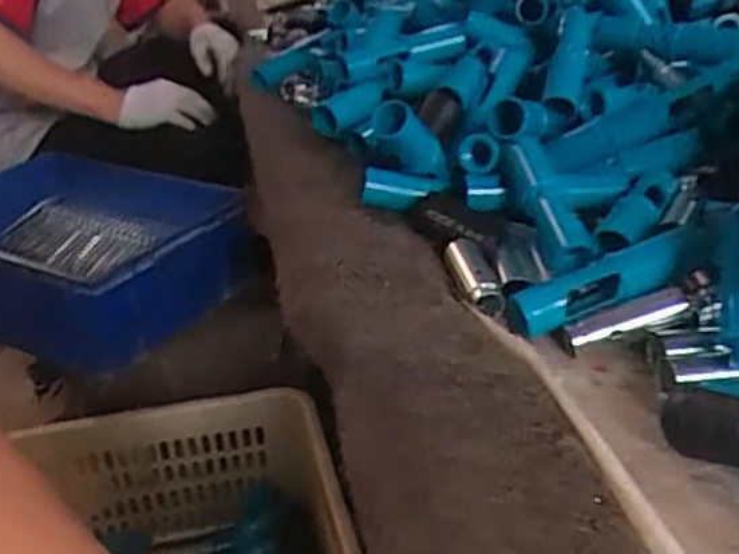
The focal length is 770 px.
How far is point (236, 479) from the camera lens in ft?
3.152

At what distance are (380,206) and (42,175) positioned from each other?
0.742 meters

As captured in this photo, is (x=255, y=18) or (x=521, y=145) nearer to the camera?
(x=521, y=145)

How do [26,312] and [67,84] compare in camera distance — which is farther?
[67,84]

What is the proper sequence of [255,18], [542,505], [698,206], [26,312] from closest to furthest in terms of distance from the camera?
1. [542,505]
2. [698,206]
3. [26,312]
4. [255,18]

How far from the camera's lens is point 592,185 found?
588 mm

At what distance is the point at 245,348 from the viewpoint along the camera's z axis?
4.986 feet

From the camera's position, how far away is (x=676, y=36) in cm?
62.7

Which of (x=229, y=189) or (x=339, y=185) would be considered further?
(x=229, y=189)

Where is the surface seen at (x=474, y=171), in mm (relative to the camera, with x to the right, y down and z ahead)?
(79, -79, 583)

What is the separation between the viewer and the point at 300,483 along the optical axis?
924 mm

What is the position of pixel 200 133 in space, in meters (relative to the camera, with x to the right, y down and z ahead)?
(-0.276, -0.235, 1.254)

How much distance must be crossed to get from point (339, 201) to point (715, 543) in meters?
0.374

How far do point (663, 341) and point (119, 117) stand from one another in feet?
3.371

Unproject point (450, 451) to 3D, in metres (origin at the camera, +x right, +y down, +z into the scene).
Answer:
(0.039, 0.083, 0.371)

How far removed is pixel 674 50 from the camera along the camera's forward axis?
657mm

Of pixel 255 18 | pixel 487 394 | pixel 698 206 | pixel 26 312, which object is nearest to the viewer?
pixel 487 394

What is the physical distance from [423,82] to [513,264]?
239 mm

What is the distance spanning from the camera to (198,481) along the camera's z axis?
0.961 meters

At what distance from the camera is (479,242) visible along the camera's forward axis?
0.549 metres

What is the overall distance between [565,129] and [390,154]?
15.2 cm

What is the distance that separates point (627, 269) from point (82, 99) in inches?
39.95

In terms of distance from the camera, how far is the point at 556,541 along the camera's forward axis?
1.033 feet
